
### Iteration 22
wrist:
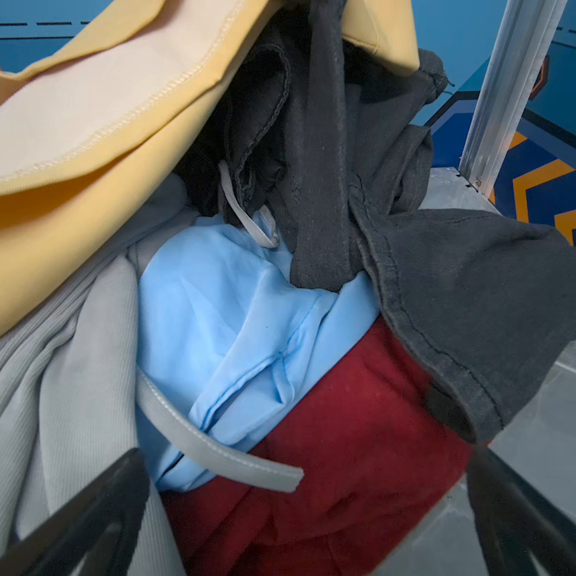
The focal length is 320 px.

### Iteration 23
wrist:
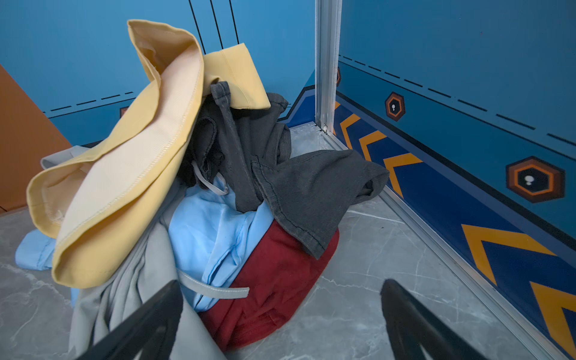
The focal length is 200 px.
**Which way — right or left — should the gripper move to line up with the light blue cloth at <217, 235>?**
left

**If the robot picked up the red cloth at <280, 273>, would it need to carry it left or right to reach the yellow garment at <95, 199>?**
left

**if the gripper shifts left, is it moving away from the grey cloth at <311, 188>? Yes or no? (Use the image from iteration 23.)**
yes

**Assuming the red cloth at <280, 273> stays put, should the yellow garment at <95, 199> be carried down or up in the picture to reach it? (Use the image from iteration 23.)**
down

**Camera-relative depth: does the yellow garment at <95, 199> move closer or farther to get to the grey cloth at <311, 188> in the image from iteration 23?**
farther

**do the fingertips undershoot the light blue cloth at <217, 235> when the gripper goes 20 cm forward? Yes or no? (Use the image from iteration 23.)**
no

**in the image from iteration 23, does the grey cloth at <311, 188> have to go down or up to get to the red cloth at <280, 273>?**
down

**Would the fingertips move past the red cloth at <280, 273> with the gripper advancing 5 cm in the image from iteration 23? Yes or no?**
no

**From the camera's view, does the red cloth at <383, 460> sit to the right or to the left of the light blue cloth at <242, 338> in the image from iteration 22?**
right

